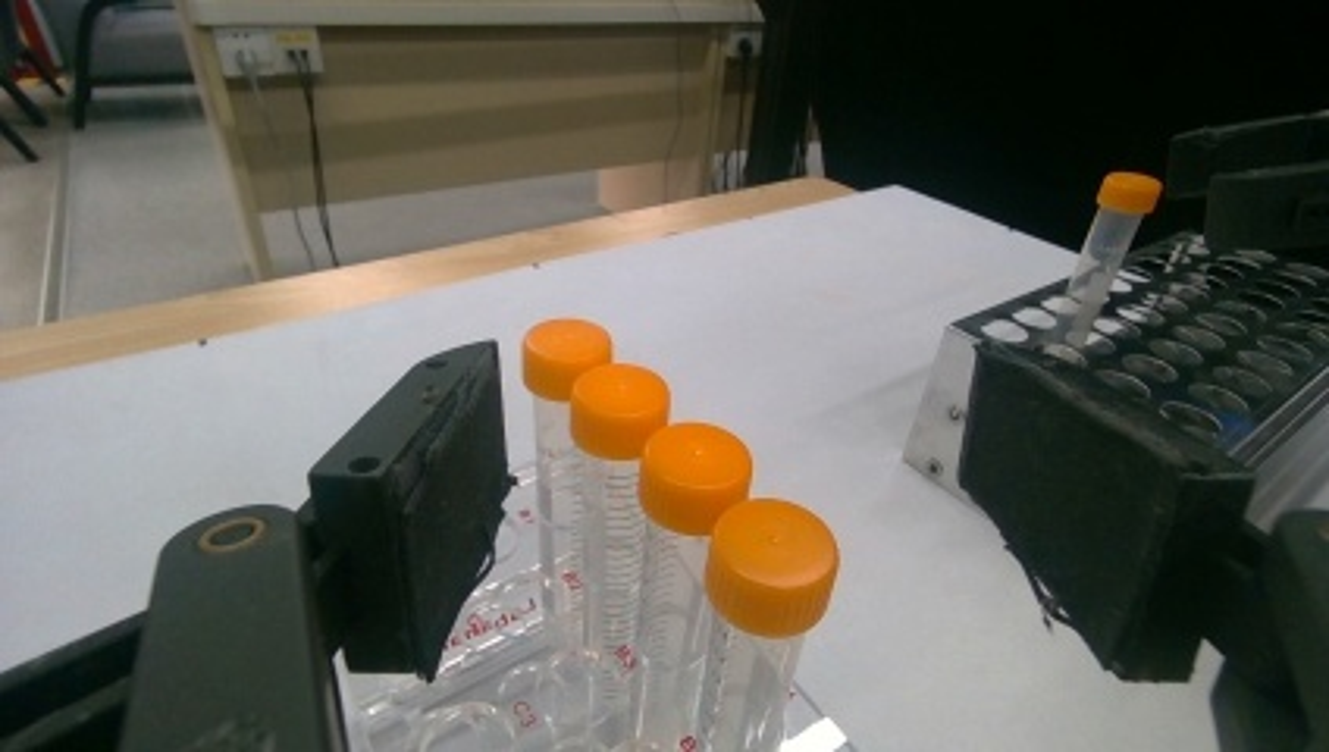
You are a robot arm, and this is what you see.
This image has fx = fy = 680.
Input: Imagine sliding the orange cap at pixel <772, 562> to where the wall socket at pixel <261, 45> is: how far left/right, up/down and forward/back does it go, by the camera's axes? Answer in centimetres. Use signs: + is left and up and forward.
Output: 77.6, 65.4, 116.8
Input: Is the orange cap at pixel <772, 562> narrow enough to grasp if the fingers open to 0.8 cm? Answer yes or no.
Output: no
